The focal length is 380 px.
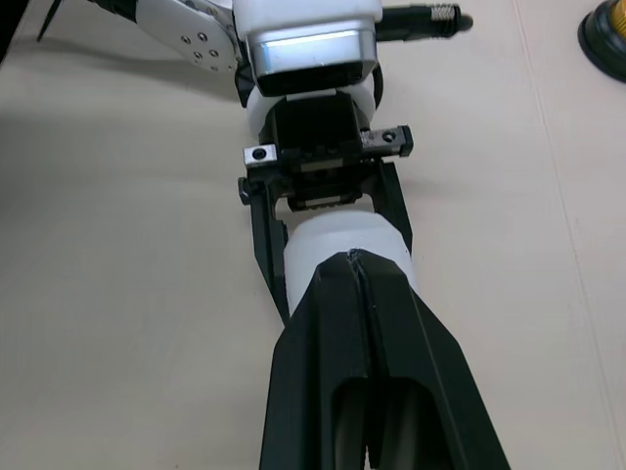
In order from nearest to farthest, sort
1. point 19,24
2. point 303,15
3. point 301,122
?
point 303,15
point 301,122
point 19,24

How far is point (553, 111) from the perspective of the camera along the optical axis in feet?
1.022

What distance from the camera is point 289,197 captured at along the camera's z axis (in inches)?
7.49

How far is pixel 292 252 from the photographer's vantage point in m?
0.134

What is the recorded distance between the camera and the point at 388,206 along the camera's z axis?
17.8 centimetres

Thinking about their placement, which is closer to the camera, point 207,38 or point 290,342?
point 290,342

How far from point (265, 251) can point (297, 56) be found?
3.21 inches

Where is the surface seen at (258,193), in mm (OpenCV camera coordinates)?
(-27, -20, 177)

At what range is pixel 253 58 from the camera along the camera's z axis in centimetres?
12.5

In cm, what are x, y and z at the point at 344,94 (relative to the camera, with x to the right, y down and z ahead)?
(1.2, -6.2, 16.8)

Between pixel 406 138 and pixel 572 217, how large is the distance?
0.175 metres

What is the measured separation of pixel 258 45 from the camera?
0.121 m

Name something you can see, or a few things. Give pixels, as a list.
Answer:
- case (342, 245)

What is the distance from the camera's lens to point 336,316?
2.58 inches

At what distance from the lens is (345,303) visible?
68 millimetres

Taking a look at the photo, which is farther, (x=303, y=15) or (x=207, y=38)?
(x=207, y=38)

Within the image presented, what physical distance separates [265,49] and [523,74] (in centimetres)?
28.9
